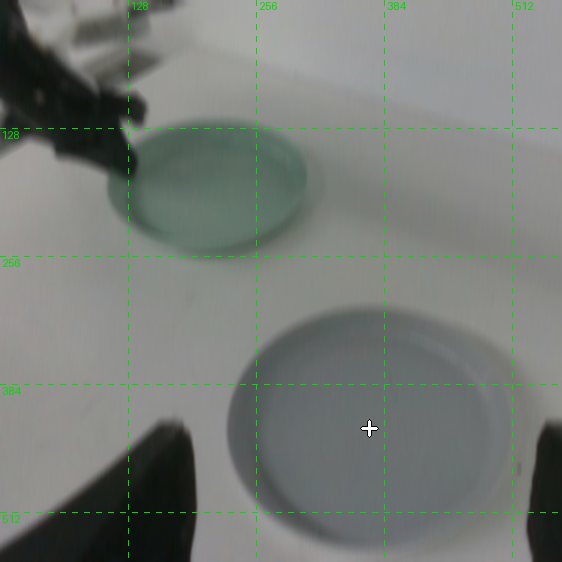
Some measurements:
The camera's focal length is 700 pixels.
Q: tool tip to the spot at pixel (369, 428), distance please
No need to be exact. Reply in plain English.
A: The Euclidean distance from the gripper fingertips to the spot at pixel (369, 428) is 361 mm.
